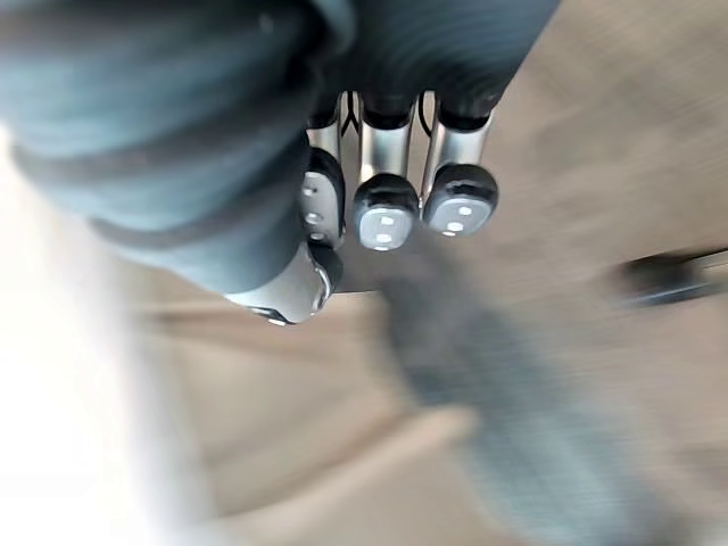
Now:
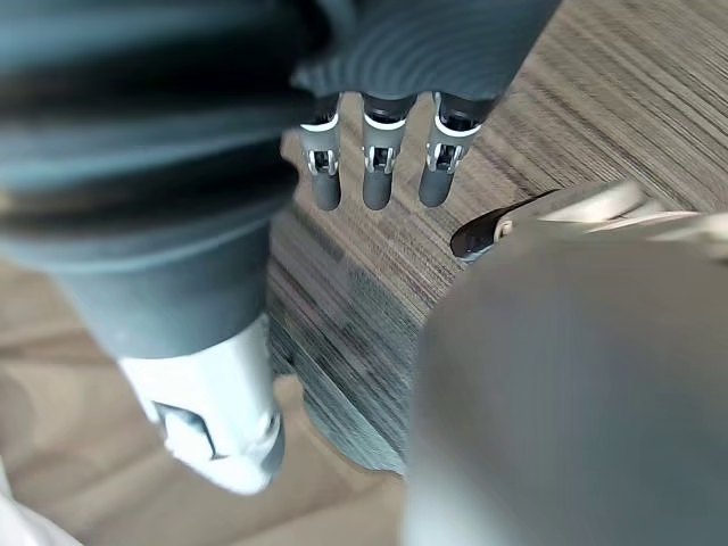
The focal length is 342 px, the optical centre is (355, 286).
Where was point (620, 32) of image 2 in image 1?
out of view
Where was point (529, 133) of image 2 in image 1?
[663, 195]
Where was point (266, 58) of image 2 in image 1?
on the gripper
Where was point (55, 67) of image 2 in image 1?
on the gripper
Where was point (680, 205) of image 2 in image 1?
out of view
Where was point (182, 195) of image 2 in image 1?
on the gripper
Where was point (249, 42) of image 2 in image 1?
on the gripper
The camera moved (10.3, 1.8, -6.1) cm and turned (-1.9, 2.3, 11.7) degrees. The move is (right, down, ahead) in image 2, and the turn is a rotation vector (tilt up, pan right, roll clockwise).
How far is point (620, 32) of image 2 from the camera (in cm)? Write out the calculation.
Same point in image 1: out of view, so can't triangulate
Depth ≈ 50.6 cm
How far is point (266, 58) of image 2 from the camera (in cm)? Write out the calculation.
Same point in image 1: it moves with the camera, so can't triangulate
Depth ≈ 5.1 cm
